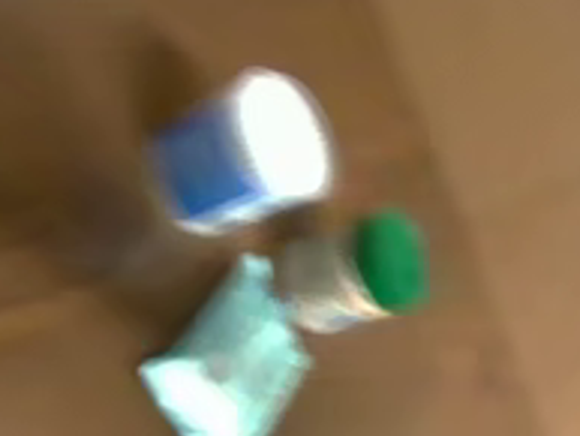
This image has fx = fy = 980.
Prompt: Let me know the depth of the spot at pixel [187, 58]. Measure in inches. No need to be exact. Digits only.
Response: 27

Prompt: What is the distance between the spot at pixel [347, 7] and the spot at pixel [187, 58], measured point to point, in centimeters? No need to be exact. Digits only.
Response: 29

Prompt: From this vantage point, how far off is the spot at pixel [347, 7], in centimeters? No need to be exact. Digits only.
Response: 92

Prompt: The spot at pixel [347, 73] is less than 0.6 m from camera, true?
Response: no

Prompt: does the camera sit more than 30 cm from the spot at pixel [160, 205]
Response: yes

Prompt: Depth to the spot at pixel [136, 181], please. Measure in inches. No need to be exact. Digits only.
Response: 23

